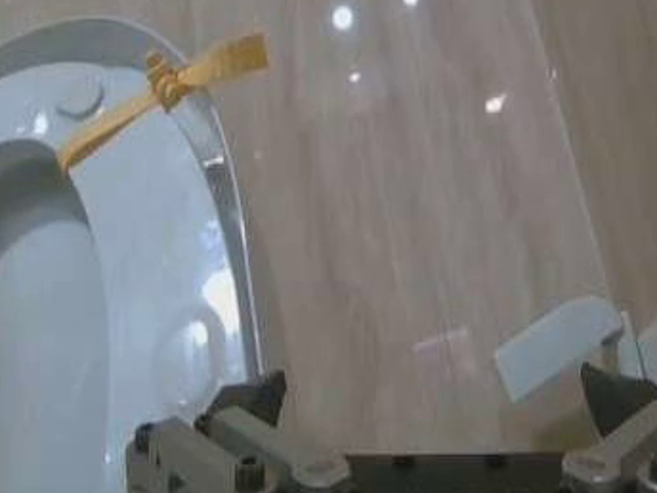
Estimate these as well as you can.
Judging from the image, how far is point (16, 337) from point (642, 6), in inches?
Close to 18.4 inches.

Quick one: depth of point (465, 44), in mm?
Roughly 679 millimetres.

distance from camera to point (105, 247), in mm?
402 millimetres or so.

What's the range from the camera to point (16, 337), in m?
Roughly 0.471 metres from the viewpoint.

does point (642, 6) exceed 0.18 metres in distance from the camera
yep

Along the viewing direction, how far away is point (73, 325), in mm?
457 millimetres, roughly.

